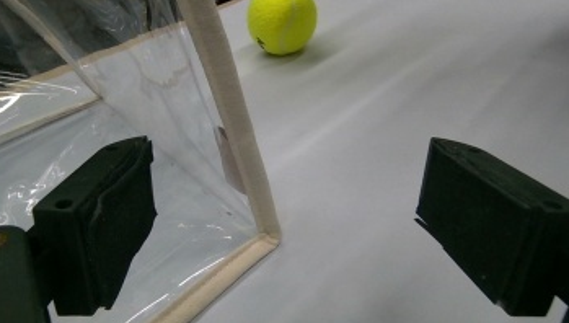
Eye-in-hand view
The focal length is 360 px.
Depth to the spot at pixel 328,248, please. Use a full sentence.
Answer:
In this image, the depth of the spot at pixel 328,248 is roughly 6.7 inches.
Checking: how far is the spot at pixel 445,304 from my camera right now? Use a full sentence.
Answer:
The distance from the camera to the spot at pixel 445,304 is 5.7 inches.
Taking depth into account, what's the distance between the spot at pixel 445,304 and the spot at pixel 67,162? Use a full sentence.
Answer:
The actual distance between the spot at pixel 445,304 and the spot at pixel 67,162 is close to 9.9 inches.
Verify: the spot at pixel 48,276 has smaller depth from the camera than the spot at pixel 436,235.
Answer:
Yes
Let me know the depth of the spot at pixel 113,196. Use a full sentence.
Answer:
The spot at pixel 113,196 lies at roughly 3.0 inches from the camera.
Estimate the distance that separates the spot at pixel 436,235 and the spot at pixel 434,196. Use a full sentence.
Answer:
The direct distance between the spot at pixel 436,235 and the spot at pixel 434,196 works out to 0.4 inches.
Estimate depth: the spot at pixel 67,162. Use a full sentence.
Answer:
The distance from the camera to the spot at pixel 67,162 is 9.7 inches.
